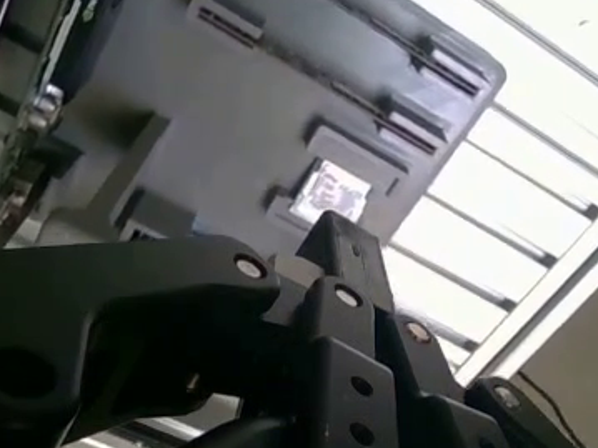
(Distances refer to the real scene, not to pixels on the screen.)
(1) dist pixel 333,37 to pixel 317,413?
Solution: Straight line: 28.3 centimeters.
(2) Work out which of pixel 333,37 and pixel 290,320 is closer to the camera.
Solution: Should be pixel 290,320.
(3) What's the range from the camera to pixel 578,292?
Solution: Estimated at 41.0 centimeters.
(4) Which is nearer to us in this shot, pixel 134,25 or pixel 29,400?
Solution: Pixel 29,400, by the look of it.
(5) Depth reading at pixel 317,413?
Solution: Roughly 8.0 centimeters from the viewpoint.
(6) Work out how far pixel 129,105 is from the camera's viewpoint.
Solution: Pixel 129,105 sits about 35.9 centimeters away.
